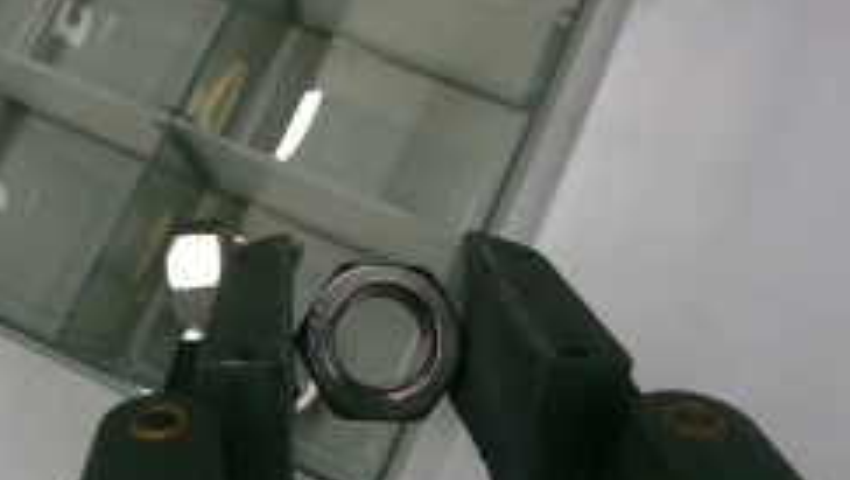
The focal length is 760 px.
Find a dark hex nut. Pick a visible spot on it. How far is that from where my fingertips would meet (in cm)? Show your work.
Where the fingertips would meet: at (382, 296), depth ≈ 11.4 cm
Dark hex nut: at (442, 352), depth ≈ 8.8 cm
Forward = object depth − fingertip depth = 8.8 − 11.4 = -2.6 cm
Right of the fingertips ≈ 0.5 cm
Down from the fingertips ≈ 0.5 cm
Distance = √(forward² + right² + down²) = √((-2.6)² + 0.5² + 0.5²) = 2.7 cm
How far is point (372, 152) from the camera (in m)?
0.19
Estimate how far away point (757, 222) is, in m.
0.17
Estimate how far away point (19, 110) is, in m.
0.20
